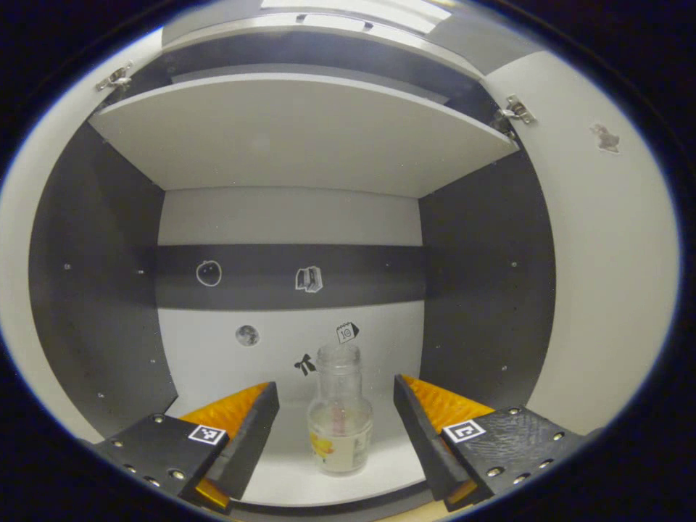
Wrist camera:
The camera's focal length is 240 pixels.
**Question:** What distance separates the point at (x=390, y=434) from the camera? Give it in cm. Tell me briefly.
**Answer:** Somewhere near 25.3 cm.

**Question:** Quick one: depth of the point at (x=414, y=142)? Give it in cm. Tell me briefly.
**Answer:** Approximately 25.0 cm.

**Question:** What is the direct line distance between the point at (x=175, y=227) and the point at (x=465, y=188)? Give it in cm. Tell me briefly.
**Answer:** The distance is about 49.2 cm.

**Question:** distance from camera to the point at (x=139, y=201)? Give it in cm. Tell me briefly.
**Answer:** 22.6 cm or so.

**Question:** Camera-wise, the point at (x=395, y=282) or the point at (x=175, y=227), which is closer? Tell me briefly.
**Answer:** That would be the point at (x=175, y=227).

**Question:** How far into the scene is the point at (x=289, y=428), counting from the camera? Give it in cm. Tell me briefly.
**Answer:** It's 27.2 cm away.

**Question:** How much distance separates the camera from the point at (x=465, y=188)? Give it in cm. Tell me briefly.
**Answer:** Estimated at 33.6 cm.

